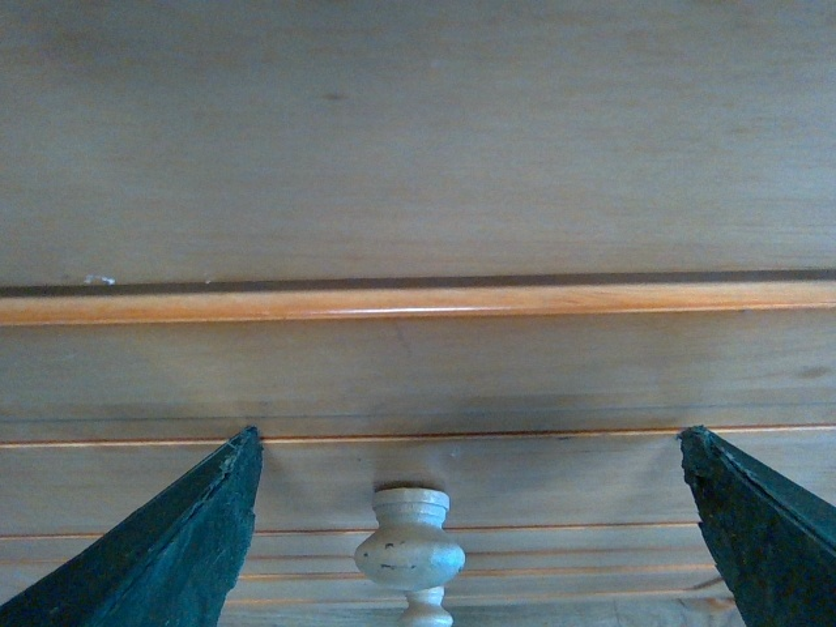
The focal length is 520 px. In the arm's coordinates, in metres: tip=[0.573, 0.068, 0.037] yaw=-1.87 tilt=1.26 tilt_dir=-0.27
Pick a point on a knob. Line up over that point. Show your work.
Knob: at (409, 550)
Going straight down, the gripper lands at: (460, 436)
Offset right in the image ≈ -0.012 m
Offset up in the image ≈ -0.013 m
Image right, in the arm's axes = (cos(yaw), sin(yaw)) = (cos(-1.87), sin(-1.87)) = (-0.295, -0.956)
Image up, in the arm's axes = (-sin(yaw), cos(yaw)) = (0.956, -0.295)
Move = offset right × image right + offset up × image up = -0.012 × (-0.295, -0.956) + (-0.013) × (0.956, -0.295) = (-0.009, 0.015) m
Goal = tip + move = (0.573, 0.068) + (-0.009, 0.015) = (0.564, 0.083) m
Distance to move = √((-0.009)² + 0.015²) = 0.017 m
Already lined up (within 0.02 m)? 0.017 < 0.02, so yes
